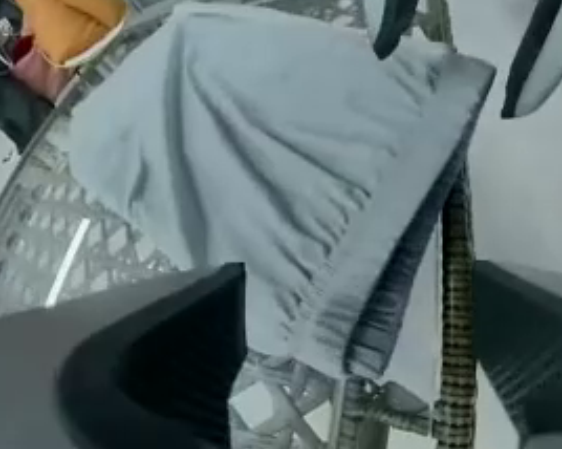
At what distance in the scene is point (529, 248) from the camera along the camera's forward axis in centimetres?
68.6

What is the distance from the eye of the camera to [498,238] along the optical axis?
2.422 feet

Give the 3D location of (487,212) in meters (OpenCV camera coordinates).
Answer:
(0.558, 0.000, 0.767)

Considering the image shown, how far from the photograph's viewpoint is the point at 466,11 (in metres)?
0.98

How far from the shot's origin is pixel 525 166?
28.76 inches

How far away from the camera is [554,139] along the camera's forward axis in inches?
27.36

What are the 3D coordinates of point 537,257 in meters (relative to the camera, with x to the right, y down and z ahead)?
(0.634, 0.131, 0.670)

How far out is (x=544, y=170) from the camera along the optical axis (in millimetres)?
699

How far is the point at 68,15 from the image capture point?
4.115 ft

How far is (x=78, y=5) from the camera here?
123.3 centimetres

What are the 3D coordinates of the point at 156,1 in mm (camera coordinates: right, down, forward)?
(-1159, -1758, 2198)

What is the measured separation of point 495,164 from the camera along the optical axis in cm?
77.9
